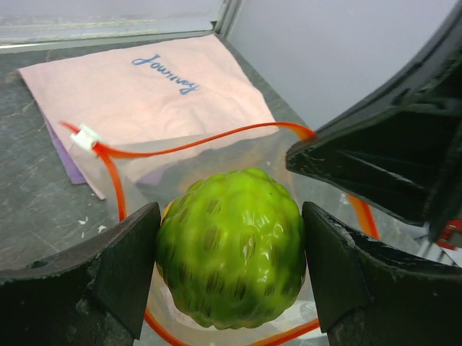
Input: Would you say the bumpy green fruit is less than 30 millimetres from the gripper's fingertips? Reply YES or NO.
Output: NO.
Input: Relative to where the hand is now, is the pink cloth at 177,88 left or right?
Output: The pink cloth at 177,88 is positioned to the gripper's left.
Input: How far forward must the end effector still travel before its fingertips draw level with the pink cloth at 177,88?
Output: Measured along the approach axis, the fingertips are short of the pink cloth at 177,88 by 381 millimetres.
